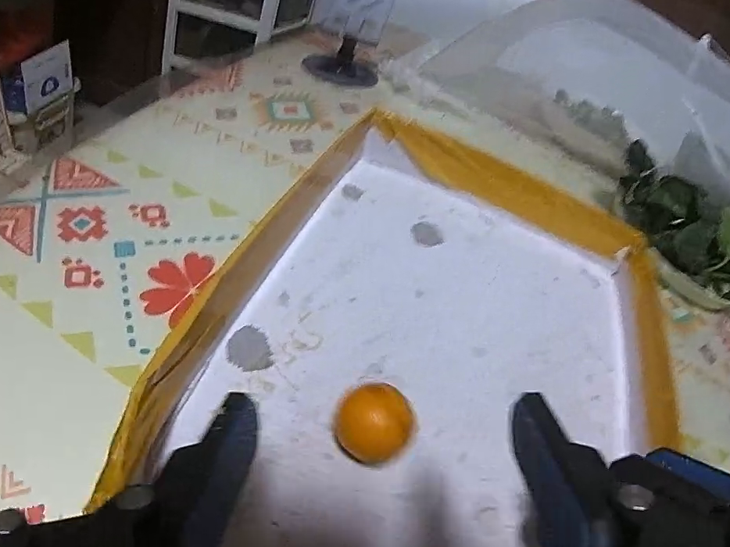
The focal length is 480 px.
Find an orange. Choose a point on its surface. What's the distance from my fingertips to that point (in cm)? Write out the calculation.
Where the fingertips would meet: at (385, 400), depth ~ 13.1 cm
Orange: at (374, 420), depth ~ 17.4 cm
Ahead = object depth - fingertip depth = 17.4 - 13.1 = 4.3 cm
Right of the fingertips ~ -0.4 cm
Down from the fingertips ~ 1.9 cm
Distance = sqrt(ahead**2 + right**2 + down**2) = sqrt(4.3**2 + (-0.4)**2 + 1.9**2) = 4.7 cm
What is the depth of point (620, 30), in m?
0.474
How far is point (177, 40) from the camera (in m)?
1.345
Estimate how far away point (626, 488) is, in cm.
7.6
